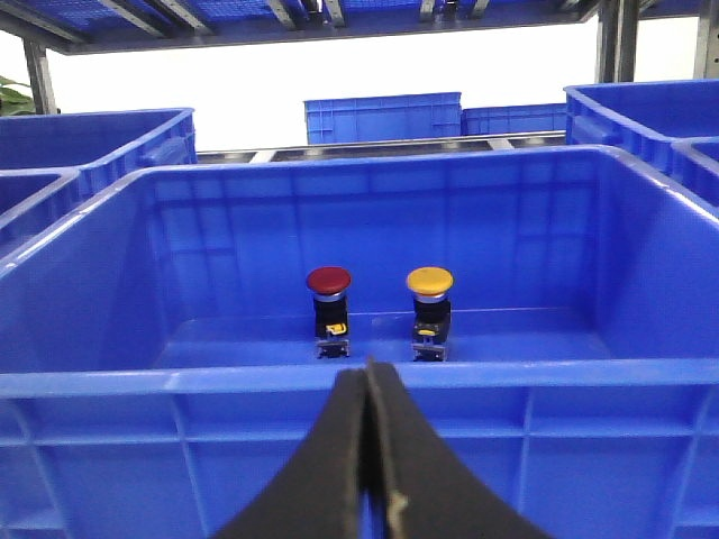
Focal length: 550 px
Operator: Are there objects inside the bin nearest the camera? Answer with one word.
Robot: Yes
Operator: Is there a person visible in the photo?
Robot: No, nobody is visible.
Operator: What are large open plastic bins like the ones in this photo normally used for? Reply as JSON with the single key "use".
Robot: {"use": "storing and carrying items"}
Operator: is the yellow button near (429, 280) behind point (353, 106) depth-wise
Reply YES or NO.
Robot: NO
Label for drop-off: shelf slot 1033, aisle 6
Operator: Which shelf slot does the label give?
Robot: Shelf slot 1033
